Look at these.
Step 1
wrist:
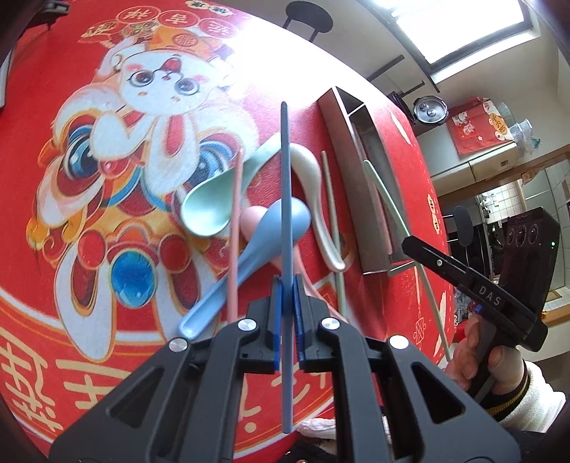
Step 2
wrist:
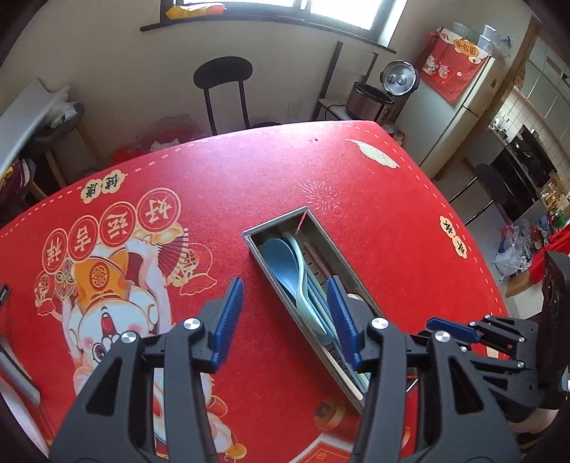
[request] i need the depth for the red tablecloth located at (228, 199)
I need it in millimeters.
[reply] The camera is 325 millimetres from the red tablecloth located at (228, 199).
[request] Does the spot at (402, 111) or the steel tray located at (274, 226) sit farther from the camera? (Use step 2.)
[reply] The more distant is the spot at (402, 111).
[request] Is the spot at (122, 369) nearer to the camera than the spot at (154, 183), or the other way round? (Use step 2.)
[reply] The spot at (122, 369), it seems.
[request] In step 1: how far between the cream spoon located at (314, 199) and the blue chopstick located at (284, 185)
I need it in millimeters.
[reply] 111 millimetres or so.
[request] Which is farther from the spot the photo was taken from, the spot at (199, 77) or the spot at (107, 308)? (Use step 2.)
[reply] It would be the spot at (199, 77).
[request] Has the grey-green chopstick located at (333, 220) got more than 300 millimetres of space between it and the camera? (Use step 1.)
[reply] No
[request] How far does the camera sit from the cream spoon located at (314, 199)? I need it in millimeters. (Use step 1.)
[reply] It's 225 millimetres away.
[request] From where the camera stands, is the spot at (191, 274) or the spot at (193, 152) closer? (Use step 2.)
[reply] The spot at (191, 274).
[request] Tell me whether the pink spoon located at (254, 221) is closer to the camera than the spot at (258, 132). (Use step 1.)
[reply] Yes
